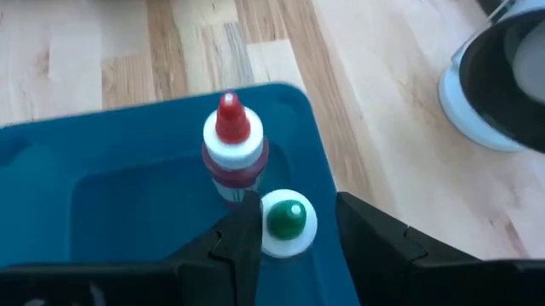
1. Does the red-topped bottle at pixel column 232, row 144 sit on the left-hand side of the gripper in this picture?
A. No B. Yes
B.
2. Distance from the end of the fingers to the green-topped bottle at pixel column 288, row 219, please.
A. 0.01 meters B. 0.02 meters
A.
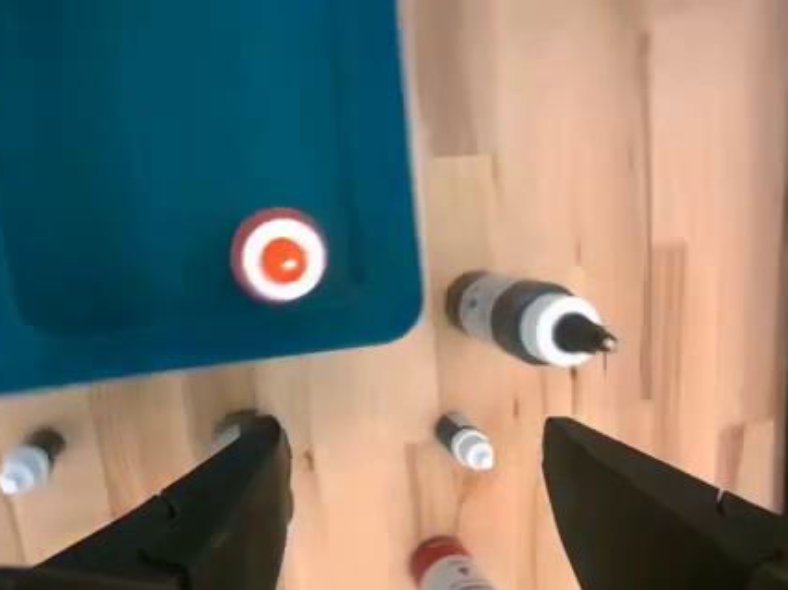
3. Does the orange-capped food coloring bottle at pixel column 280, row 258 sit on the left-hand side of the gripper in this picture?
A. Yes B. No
A.
